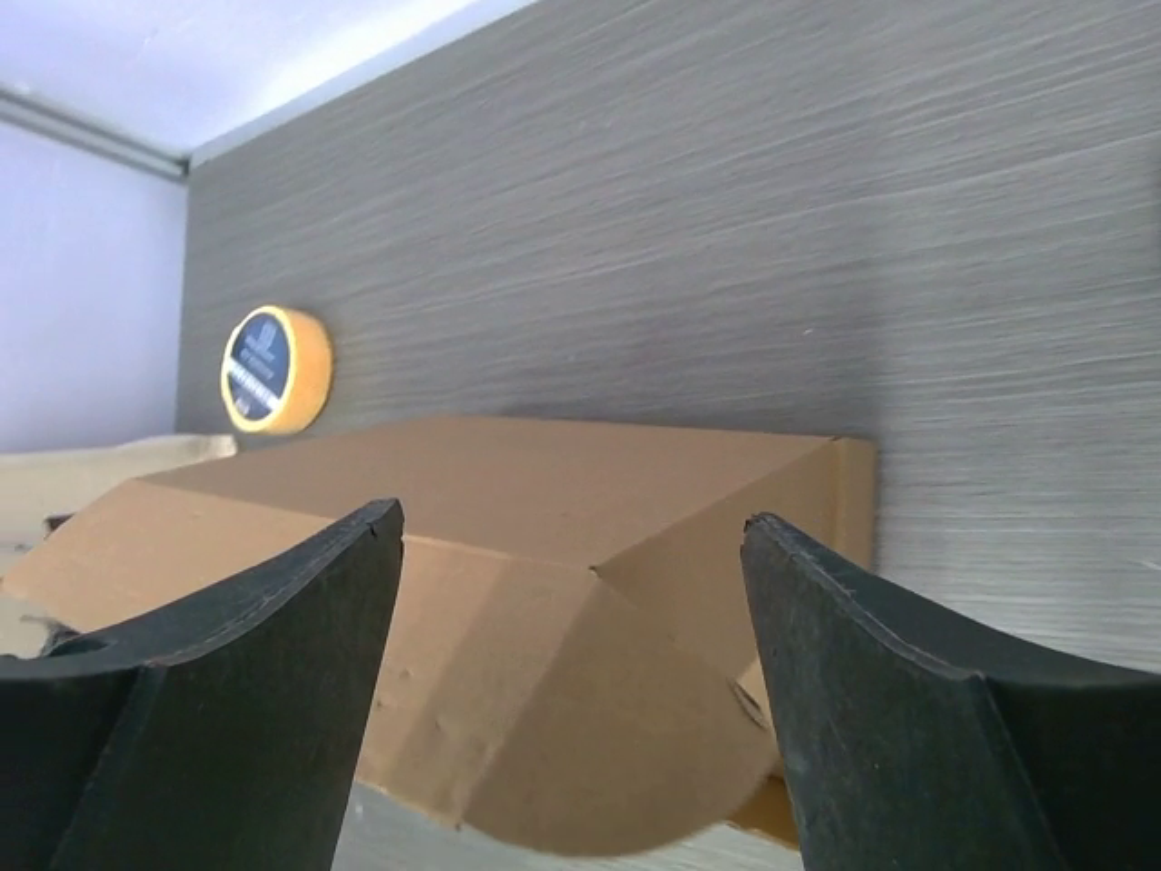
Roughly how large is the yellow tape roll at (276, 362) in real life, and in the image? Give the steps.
Real size ≈ 10.4 cm
Edges: (275, 307), (275, 432)
Size in pixels = 432 - 307 = 125 px
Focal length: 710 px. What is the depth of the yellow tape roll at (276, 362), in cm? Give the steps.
Distance = focal length · real size / size in pixels = 710 · 10.4 / 125 = 59.1 cm
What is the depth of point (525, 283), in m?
0.491
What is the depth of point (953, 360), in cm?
33.9
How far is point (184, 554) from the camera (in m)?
0.242
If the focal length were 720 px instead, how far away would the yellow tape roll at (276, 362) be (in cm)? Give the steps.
Distance = focal length · real size / size in pixels = 720 · 10.4 / 125 = 59.9 cm
